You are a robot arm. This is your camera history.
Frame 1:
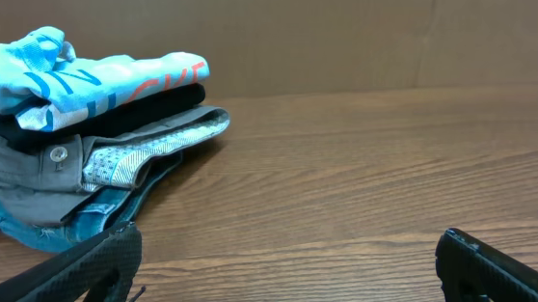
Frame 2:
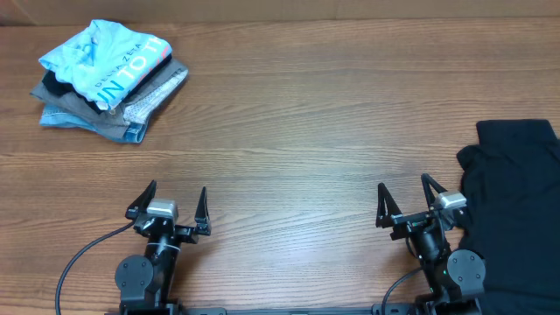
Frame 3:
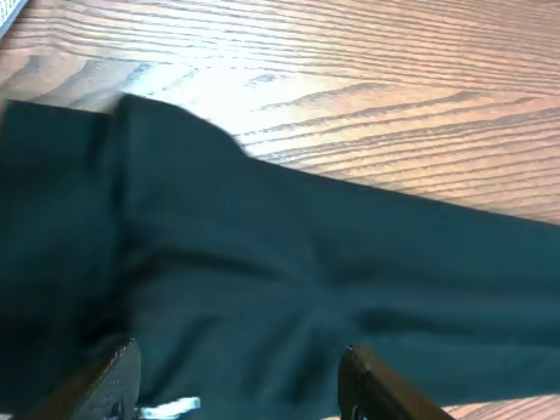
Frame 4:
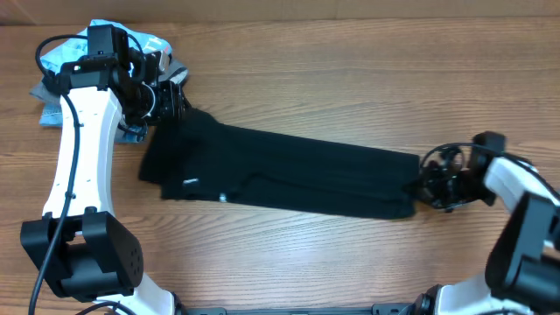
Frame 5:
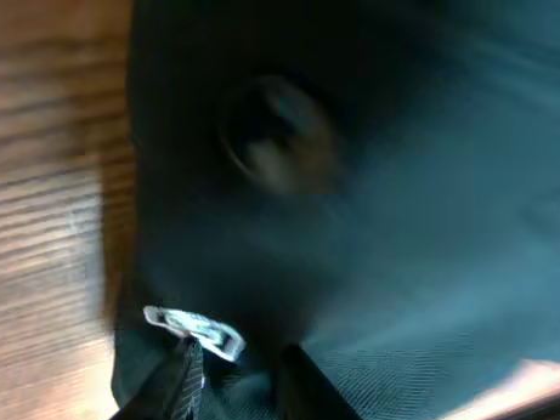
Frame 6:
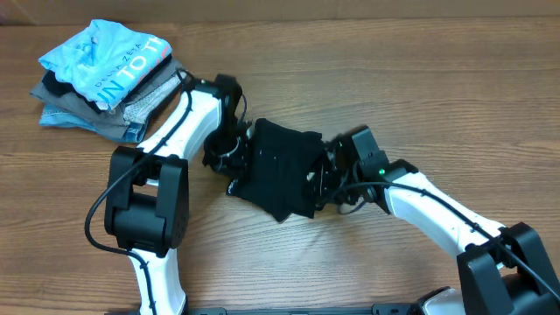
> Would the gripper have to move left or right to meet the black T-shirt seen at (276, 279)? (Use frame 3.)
Right
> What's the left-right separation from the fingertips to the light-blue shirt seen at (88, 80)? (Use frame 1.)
17.9 cm to the left
